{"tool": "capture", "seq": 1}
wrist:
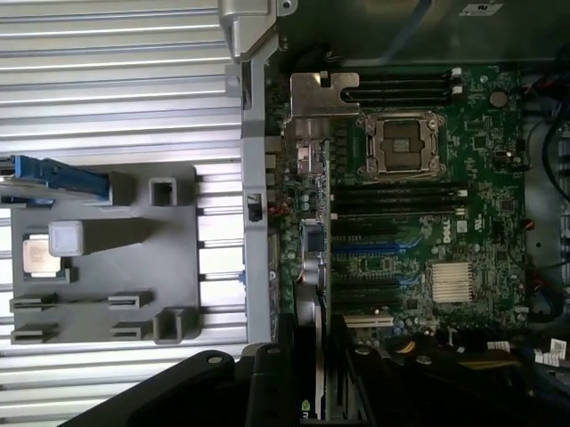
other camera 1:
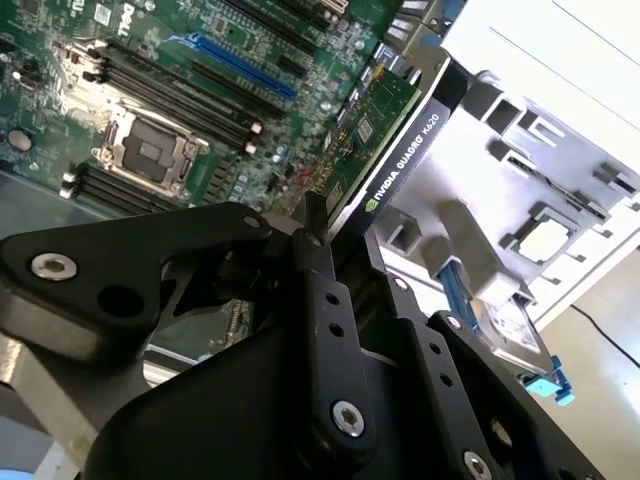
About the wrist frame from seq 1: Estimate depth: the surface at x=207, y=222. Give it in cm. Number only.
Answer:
41.9
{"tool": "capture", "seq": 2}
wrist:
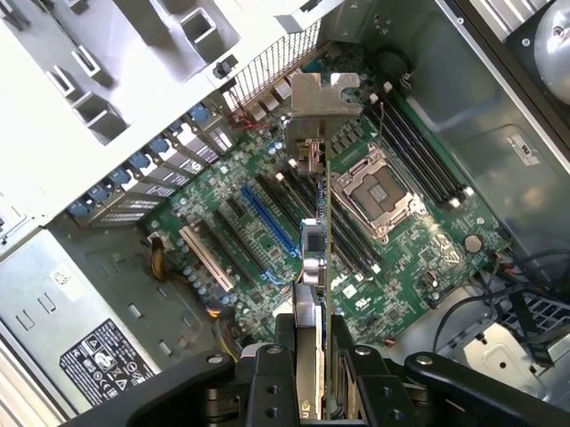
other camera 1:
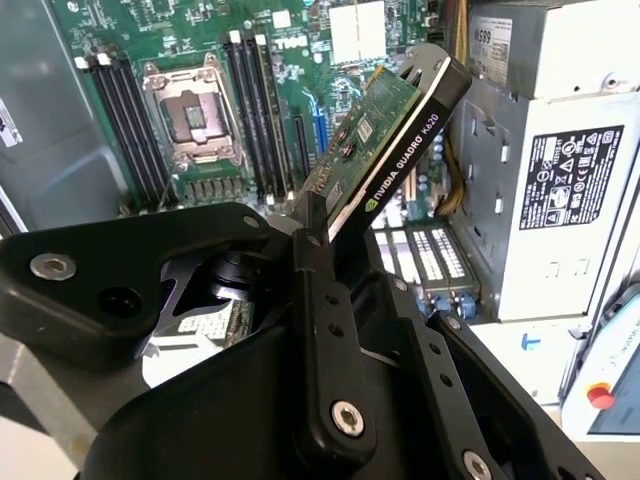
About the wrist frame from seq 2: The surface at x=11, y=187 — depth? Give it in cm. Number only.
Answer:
41.3
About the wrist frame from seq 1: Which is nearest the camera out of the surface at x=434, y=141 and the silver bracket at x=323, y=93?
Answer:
silver bracket at x=323, y=93
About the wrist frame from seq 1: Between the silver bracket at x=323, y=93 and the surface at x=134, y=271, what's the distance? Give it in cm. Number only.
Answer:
34.8
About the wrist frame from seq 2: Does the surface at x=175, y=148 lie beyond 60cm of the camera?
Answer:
No
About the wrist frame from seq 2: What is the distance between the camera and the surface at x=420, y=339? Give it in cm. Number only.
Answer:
41.3
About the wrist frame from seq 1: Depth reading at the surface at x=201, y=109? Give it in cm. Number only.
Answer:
41.8
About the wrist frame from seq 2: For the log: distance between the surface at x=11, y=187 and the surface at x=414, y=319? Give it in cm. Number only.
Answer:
49.9
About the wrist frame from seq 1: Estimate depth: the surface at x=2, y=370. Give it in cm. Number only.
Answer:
41.9
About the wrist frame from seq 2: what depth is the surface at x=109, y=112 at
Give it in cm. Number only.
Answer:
37.9
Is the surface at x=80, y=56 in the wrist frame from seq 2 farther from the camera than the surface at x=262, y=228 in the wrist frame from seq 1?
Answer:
Yes
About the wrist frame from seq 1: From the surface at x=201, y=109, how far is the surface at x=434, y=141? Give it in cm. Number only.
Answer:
27.2
